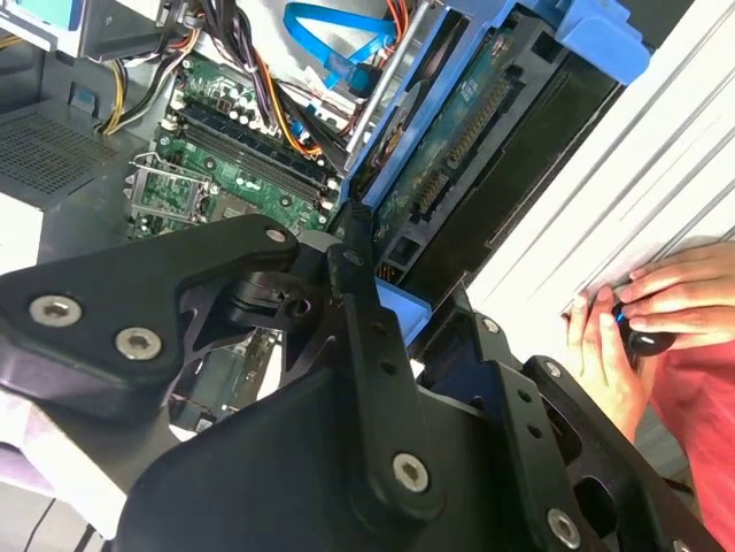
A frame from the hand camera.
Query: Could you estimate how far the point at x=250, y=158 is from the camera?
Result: The point at x=250, y=158 is at a depth of 40.6 cm.
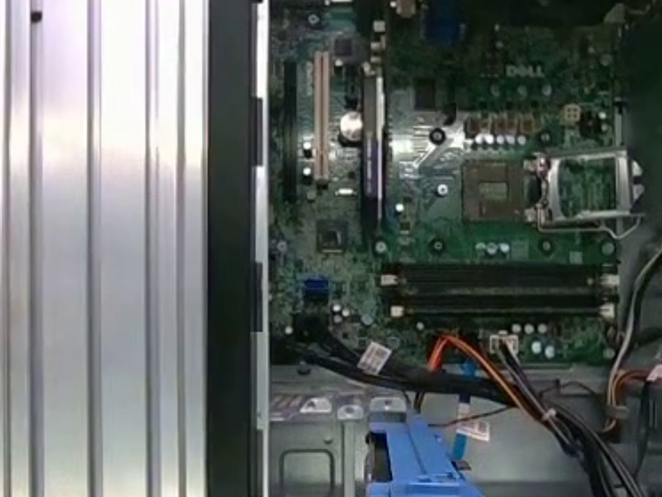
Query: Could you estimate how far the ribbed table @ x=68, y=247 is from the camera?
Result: The ribbed table @ x=68, y=247 is at a depth of 50.7 cm.
